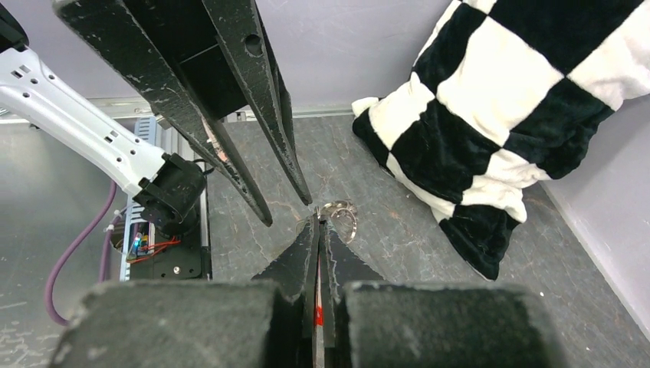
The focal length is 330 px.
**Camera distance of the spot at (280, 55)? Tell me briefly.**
Estimated at 687 mm.

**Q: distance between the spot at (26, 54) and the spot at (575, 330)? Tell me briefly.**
About 863 mm apart.

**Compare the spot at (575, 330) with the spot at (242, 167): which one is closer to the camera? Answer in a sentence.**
The closer one is the spot at (242, 167).

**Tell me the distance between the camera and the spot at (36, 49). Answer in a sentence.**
The spot at (36, 49) sits about 571 mm away.

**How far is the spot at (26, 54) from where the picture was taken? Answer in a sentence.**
It's roughly 361 mm from the lens.

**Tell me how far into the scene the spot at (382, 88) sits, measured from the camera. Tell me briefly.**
Roughly 825 mm from the viewpoint.

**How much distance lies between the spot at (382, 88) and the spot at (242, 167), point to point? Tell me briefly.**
Best guess: 728 mm.

